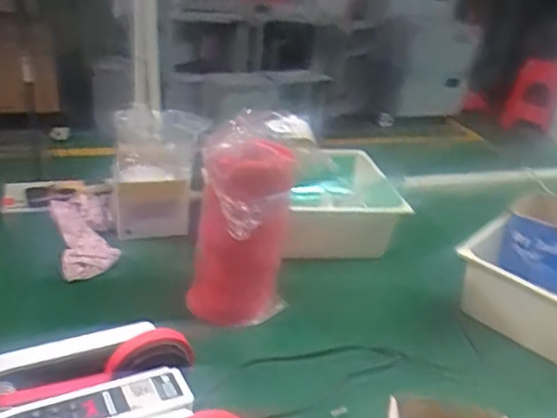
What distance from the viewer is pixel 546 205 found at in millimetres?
1153

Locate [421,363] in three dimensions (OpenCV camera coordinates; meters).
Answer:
(0.205, 0.221, 0.844)

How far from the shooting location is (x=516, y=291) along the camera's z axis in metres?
0.968

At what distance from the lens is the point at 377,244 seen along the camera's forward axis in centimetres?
112.0

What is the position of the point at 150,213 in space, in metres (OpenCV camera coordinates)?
(-0.231, 0.009, 1.058)

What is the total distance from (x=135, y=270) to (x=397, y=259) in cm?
48.2

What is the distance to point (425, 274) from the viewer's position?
43.57 inches

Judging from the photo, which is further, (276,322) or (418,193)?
(418,193)

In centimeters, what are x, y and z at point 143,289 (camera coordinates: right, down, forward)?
(-21.8, 13.0, 94.6)

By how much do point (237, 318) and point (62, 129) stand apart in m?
2.095

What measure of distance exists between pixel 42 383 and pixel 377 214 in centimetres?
66.3

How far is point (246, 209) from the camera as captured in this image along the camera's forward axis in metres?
0.820

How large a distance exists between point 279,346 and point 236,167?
276 millimetres

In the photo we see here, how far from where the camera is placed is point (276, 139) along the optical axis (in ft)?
2.562

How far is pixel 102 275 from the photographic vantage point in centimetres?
96.9

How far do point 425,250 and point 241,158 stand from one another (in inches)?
19.56

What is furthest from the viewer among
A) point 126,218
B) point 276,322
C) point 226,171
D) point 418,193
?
point 418,193

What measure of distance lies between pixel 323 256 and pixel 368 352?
0.855 feet

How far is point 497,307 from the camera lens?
975mm

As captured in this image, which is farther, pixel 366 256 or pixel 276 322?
pixel 366 256

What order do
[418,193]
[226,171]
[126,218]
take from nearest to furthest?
[226,171] < [126,218] < [418,193]

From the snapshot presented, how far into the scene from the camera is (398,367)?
831mm
